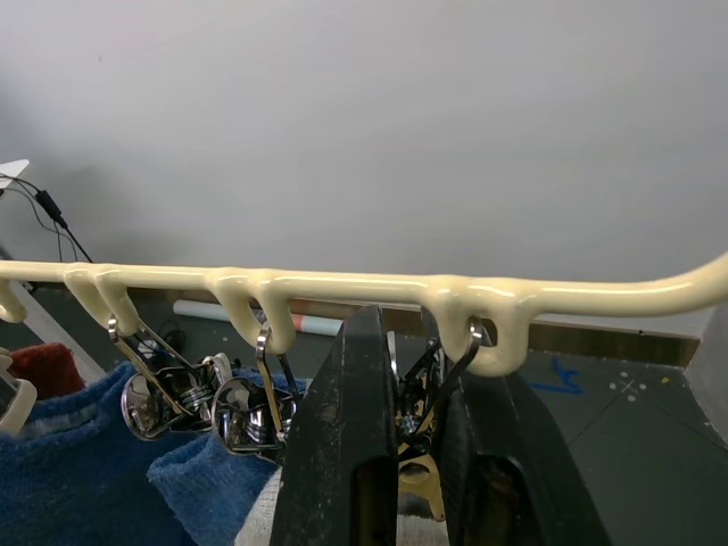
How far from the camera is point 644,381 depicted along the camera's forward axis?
0.937m

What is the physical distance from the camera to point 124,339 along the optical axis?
0.108 m

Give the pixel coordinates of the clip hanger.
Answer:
(342, 282)

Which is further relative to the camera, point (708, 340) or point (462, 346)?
point (708, 340)

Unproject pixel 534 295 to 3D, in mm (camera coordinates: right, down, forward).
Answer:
(24, 4, 63)

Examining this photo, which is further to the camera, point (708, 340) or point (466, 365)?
point (708, 340)

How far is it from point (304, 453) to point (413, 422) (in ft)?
0.093

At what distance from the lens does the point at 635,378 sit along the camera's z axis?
3.104 ft

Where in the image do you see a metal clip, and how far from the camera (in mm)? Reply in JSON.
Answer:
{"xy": [456, 370], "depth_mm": 70}

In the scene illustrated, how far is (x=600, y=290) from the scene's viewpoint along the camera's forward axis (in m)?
0.062

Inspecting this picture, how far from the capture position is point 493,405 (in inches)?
2.60

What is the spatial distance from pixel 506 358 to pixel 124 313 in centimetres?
8.0

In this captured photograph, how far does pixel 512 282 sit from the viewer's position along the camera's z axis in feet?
0.216

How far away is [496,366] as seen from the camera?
0.225ft

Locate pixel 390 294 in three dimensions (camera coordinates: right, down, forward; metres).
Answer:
(0.004, 0.004, 0.074)

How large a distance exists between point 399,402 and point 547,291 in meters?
0.030

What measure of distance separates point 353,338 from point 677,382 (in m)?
1.095

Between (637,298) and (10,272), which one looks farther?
(10,272)

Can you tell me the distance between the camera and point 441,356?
0.247 ft
